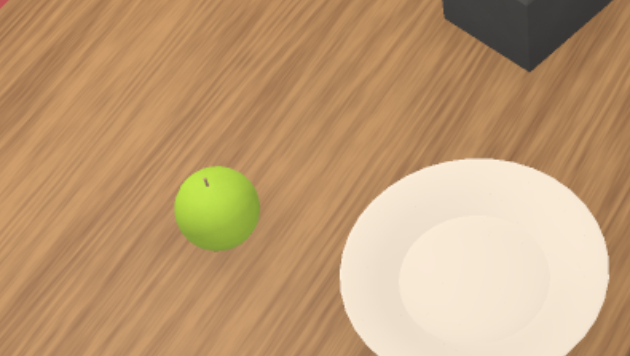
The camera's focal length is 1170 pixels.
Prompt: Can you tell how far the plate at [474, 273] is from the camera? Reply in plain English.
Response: The depth is 0.903 meters.

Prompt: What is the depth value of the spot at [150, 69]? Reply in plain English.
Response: 1.102 meters or so.

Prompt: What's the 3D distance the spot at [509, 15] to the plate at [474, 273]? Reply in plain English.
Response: Around 0.230 meters.

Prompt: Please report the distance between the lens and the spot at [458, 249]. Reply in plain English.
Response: Depth: 0.919 meters.

